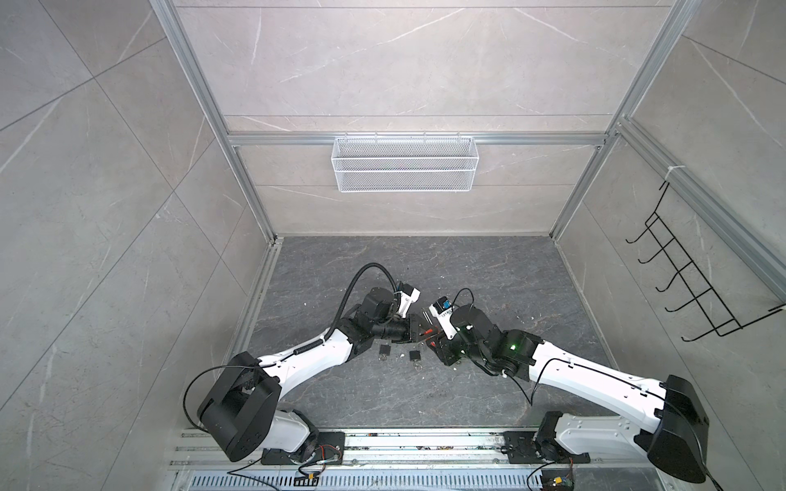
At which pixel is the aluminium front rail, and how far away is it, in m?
(360, 449), 0.762 m
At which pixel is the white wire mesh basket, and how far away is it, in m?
(361, 168), 1.023 m
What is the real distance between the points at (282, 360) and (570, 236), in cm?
116.5
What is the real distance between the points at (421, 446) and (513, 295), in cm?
57.5
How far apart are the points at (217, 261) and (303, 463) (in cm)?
62.4
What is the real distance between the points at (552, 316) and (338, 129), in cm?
92.2
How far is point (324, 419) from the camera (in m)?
0.80
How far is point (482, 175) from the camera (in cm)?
105.6
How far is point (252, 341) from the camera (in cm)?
94.5
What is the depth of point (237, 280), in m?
1.03
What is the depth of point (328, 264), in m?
1.15
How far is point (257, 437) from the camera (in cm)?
44.3
